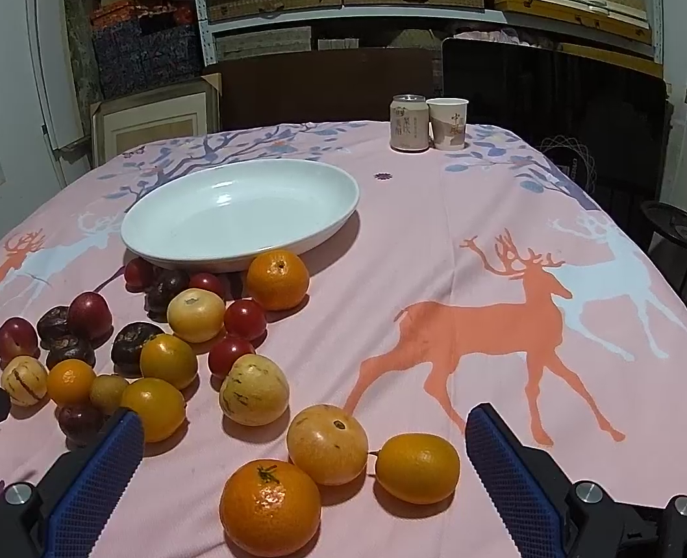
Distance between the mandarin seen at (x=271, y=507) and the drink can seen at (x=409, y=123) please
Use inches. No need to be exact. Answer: 24
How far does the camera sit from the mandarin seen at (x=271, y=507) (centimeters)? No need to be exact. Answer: 14
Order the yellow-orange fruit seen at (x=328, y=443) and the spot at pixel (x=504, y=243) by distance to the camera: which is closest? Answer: yellow-orange fruit seen at (x=328, y=443)
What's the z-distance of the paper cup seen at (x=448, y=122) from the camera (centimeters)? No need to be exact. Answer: 61
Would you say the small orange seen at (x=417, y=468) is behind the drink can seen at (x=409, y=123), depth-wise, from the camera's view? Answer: no
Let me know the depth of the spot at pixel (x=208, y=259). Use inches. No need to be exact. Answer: 12
